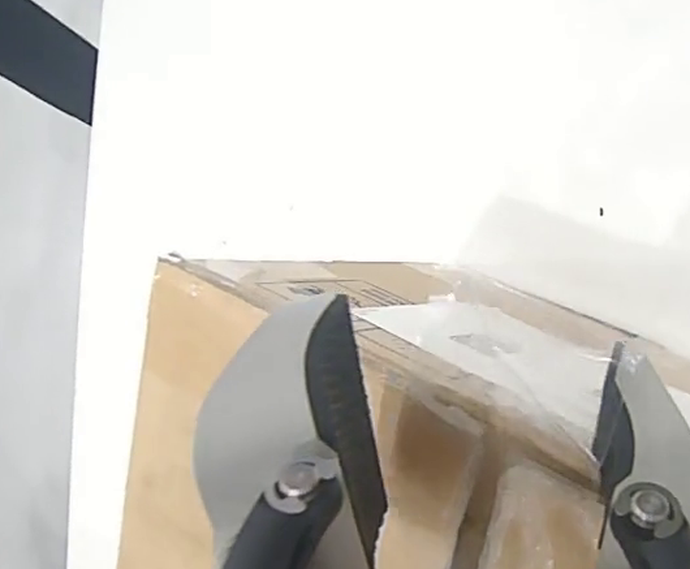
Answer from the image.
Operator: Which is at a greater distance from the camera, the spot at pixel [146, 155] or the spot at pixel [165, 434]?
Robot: The spot at pixel [146, 155]
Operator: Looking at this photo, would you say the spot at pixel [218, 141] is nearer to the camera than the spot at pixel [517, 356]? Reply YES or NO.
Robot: NO
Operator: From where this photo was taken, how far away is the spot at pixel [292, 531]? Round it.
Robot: 0.09 m
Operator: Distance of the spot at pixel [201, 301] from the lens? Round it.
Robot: 0.19 m
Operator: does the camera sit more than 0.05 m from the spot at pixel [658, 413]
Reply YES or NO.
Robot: YES
